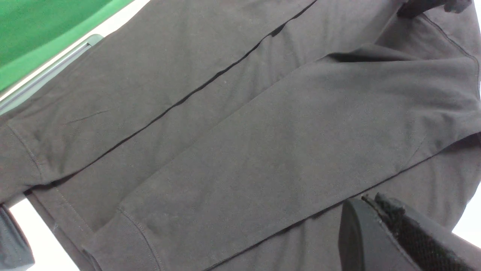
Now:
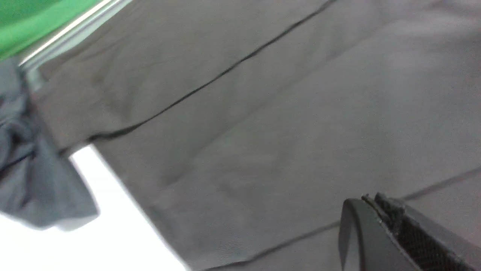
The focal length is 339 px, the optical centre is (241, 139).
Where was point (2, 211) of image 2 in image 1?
out of view
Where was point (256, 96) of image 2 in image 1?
[183, 139]
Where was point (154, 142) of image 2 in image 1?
[87, 188]
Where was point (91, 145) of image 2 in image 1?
[27, 198]
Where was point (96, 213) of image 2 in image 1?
[31, 261]
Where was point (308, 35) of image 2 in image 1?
[230, 82]
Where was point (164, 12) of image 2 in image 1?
[102, 70]
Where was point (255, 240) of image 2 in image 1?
out of view
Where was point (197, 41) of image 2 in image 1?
[131, 93]
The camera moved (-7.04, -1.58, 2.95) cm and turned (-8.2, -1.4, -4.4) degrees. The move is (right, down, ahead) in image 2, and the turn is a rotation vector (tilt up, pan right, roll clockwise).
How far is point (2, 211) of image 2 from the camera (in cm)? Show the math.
Match in image 1: out of view, so can't triangulate
Depth: about 33.1 cm
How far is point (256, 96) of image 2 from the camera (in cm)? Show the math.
Match in image 1: (183, 139)
Lens distortion: small
Without the rotation = (183, 139) rotated by (8.2, 1.4, 4.4) degrees = (193, 86)
Parallax in x = 193 - 256 = -63 px
Pixels from centre = 193 - 241 = -48 px
Depth = (focal length * move right - pixels from centre * move ahead) / parallax = (339 * (-7.04) - (-48) * 2.95) / (-63) = (-2386.56 - (-141.6)) / (-63) = -2244.96 / (-63) = 35.6 cm
